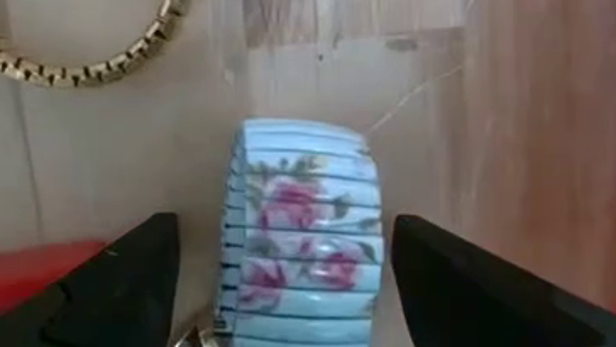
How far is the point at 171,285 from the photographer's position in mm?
96

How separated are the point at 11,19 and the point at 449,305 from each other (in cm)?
9.0

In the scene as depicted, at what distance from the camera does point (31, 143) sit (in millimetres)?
98

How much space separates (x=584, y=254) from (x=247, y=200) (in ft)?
0.279

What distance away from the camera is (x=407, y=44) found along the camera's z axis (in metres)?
0.111

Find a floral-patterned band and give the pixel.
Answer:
(300, 261)

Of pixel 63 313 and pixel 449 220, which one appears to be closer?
pixel 63 313

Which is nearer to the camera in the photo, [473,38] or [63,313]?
[63,313]

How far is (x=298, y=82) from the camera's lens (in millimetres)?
108

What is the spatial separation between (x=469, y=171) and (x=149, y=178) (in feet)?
0.214

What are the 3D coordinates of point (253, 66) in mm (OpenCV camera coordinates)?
(-11, -21, 105)

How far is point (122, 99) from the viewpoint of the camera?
0.331ft

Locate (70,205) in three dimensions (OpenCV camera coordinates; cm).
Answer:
(-4.6, 0.6, 10.2)

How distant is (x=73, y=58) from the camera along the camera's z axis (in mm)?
97

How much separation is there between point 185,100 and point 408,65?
0.045 meters

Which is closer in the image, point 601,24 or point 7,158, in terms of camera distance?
point 7,158

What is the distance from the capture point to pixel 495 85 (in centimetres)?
11.7

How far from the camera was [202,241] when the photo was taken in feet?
0.359
